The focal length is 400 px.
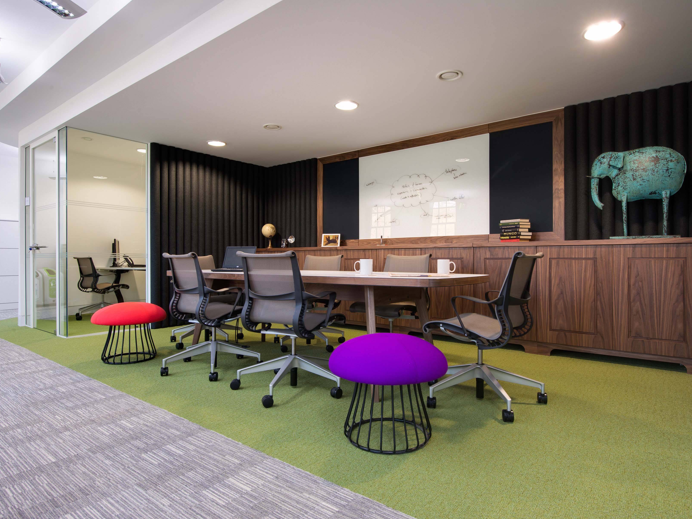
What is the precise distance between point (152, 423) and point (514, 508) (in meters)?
1.84

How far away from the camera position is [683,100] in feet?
11.5

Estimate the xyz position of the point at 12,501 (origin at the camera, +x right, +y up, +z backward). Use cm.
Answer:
(-124, -90, -151)

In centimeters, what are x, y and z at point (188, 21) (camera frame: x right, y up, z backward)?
(-123, 187, -316)

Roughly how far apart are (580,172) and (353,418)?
3.47 metres

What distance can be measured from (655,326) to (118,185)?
7.56 m

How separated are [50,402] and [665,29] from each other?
480cm

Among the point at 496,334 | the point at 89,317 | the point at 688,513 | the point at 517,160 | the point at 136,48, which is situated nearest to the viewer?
the point at 688,513

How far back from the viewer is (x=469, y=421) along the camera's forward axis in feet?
7.17

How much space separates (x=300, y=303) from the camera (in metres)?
2.59

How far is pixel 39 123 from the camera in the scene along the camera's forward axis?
5.21 m

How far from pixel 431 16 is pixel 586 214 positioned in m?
2.59

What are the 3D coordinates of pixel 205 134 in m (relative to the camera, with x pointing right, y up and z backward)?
(-1.79, 1.60, -5.12)

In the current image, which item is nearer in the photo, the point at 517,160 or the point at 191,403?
the point at 191,403

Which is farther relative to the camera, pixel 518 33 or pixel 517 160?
pixel 517 160

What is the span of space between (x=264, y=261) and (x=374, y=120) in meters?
2.69

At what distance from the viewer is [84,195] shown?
6503 millimetres

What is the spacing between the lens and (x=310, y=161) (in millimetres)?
6419

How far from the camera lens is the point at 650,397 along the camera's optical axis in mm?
2569

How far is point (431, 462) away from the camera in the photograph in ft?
5.64

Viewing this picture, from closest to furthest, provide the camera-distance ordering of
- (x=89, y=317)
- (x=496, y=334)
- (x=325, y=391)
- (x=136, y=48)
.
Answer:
(x=496, y=334) → (x=325, y=391) → (x=136, y=48) → (x=89, y=317)

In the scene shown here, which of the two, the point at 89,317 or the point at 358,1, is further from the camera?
the point at 89,317

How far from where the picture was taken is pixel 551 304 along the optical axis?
376cm
